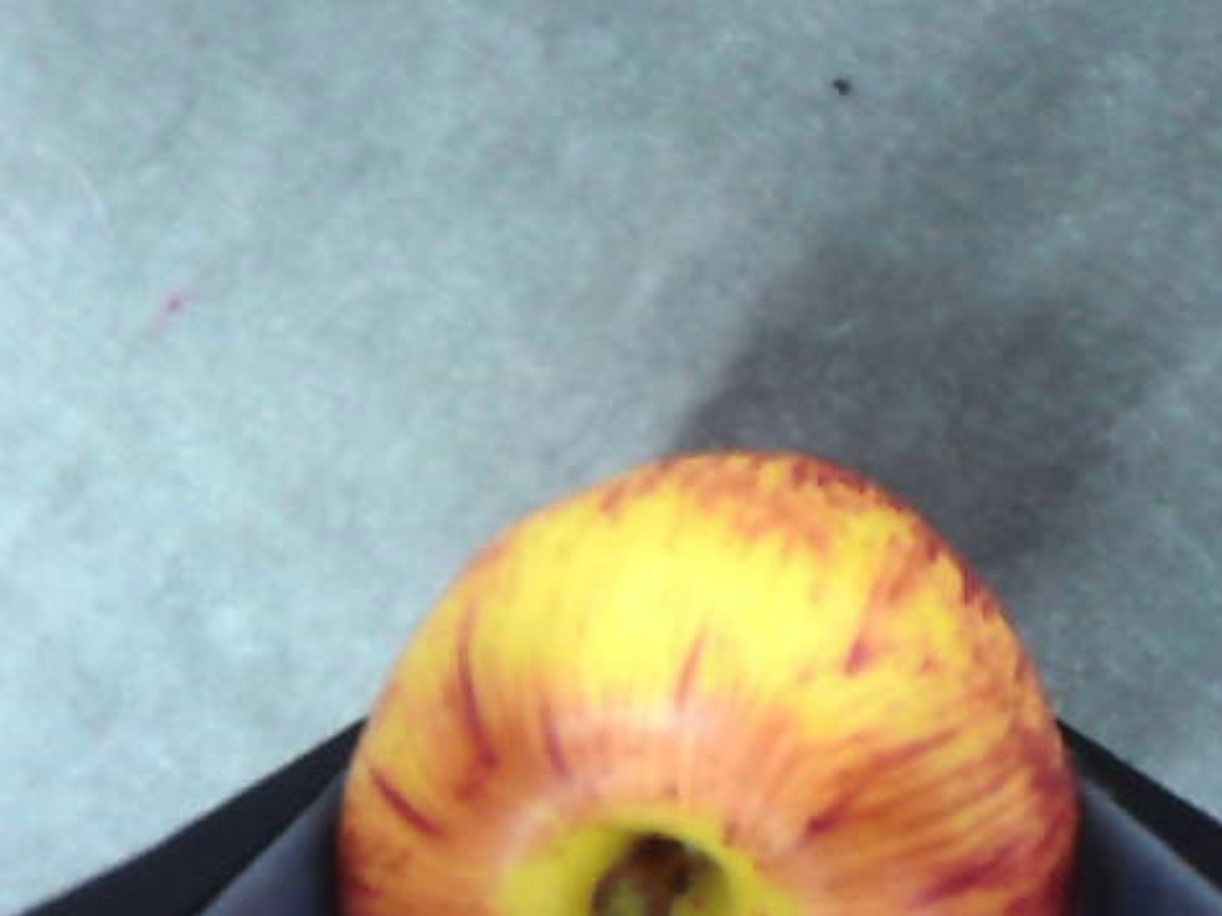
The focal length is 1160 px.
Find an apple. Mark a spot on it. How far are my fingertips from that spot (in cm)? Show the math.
Where the fingertips would meet: at (713, 747), depth ~ 13.4 cm
Apple: at (708, 773), depth ~ 8.9 cm
Ahead = object depth - fingertip depth = 8.9 - 13.4 = -4.5 cm
Right of the fingertips ~ 0.0 cm
Down from the fingertips ~ -0.7 cm
Total distance = sqrt(ahead**2 + right**2 + down**2) = sqrt((-4.5)**2 + 0.0**2 + (-0.7)**2) = 4.6 cm
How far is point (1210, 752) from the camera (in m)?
0.150
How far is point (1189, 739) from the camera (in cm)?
15.0
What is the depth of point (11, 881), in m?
0.183
